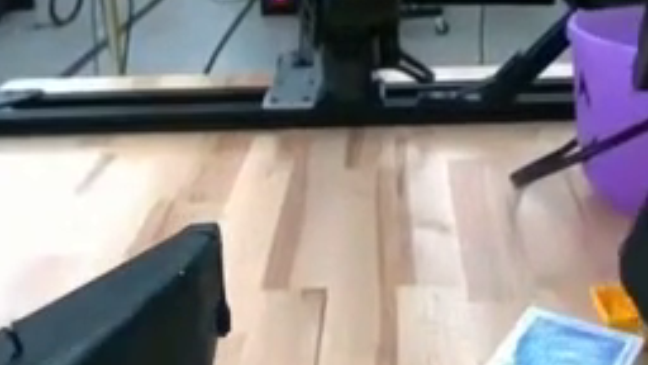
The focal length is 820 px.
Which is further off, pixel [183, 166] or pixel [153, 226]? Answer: Pixel [183, 166].
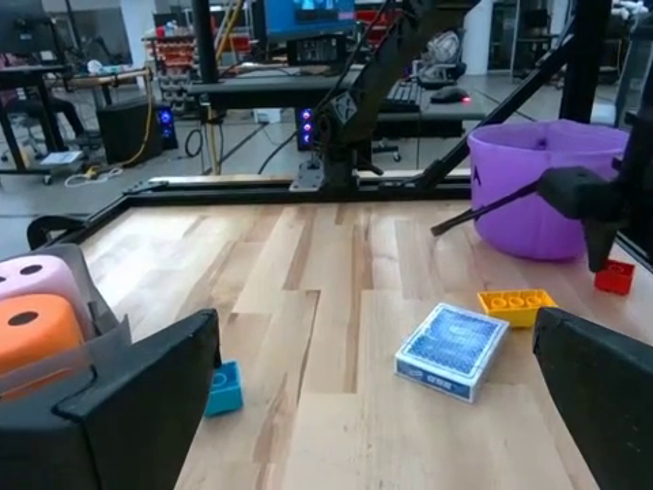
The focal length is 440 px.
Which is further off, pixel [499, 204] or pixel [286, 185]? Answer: Pixel [286, 185].
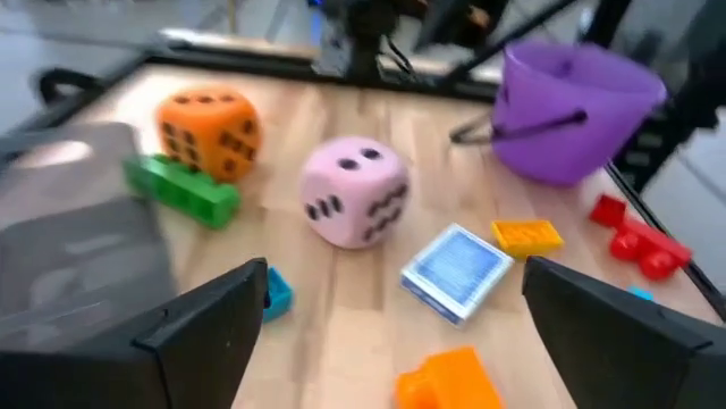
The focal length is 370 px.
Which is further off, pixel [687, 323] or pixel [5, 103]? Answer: Pixel [5, 103].
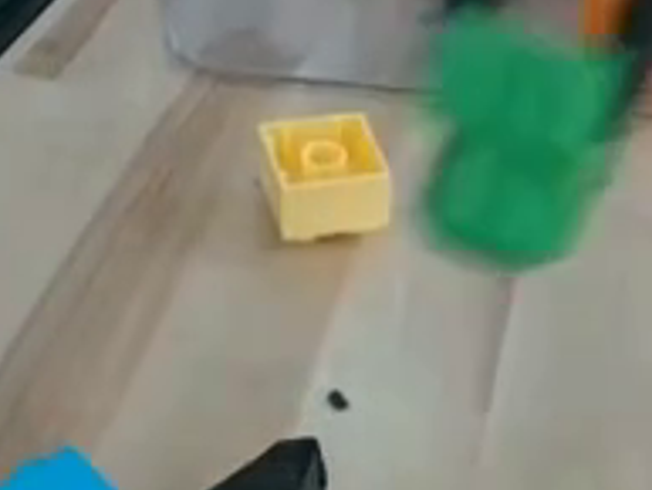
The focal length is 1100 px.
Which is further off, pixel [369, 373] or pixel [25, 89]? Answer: Pixel [25, 89].
